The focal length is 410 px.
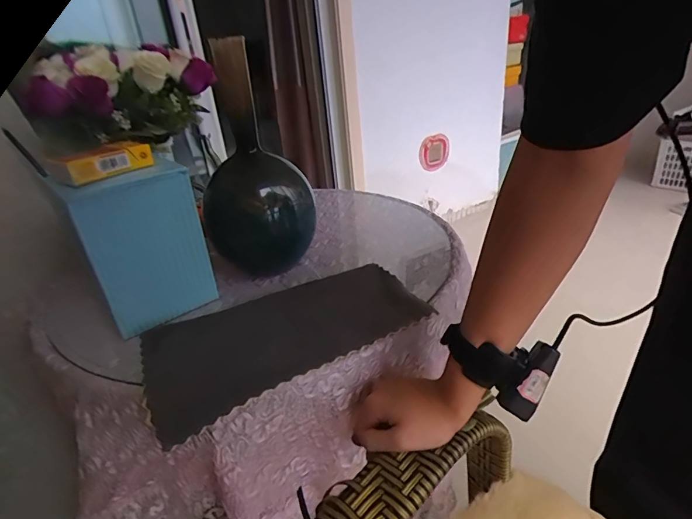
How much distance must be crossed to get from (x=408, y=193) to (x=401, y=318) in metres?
1.585

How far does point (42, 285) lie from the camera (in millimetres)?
586

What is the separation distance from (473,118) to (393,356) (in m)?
1.871

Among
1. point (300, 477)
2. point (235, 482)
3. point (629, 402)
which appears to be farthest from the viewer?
point (629, 402)

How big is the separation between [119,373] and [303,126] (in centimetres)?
158.9

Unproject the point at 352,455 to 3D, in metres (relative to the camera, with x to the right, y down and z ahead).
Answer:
(0.007, 0.209, 0.439)

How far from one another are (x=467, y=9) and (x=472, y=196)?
870 mm

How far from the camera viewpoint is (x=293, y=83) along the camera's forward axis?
176.6 cm

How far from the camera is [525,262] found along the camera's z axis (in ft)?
1.050

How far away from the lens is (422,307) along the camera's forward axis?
460mm

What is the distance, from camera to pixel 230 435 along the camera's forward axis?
39.0cm

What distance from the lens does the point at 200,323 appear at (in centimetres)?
47.2

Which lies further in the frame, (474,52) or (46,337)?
(474,52)

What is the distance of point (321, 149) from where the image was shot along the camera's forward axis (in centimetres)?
180.1

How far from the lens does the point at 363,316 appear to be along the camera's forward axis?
47.4 cm

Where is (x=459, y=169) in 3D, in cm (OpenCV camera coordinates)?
(58.0, -45.8, 209.8)

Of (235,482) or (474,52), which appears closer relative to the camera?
(235,482)

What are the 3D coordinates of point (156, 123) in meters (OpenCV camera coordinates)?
(-0.289, -0.208, 0.627)

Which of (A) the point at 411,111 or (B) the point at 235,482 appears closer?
(B) the point at 235,482

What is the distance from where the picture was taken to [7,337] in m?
0.481

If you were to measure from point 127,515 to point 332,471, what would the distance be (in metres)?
0.237

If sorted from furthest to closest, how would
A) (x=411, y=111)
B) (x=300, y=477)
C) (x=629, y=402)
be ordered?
(x=411, y=111) → (x=629, y=402) → (x=300, y=477)

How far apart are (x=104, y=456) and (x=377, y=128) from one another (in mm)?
1578
